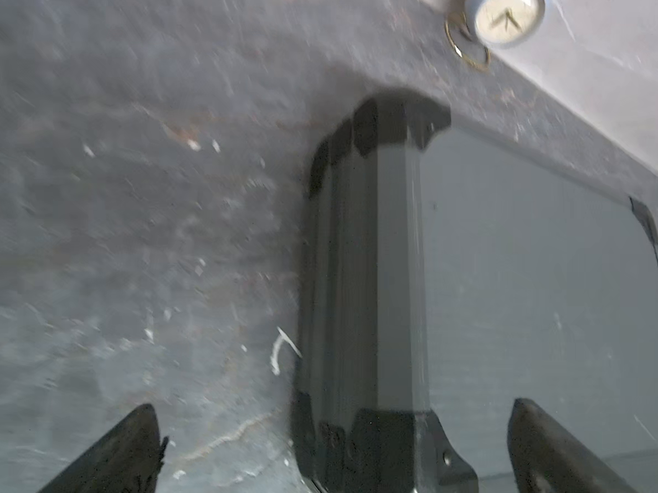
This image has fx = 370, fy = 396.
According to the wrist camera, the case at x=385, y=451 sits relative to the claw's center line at 2.6 inches down.
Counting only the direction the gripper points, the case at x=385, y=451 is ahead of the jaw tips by 1.5 inches.
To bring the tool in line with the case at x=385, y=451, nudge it right.
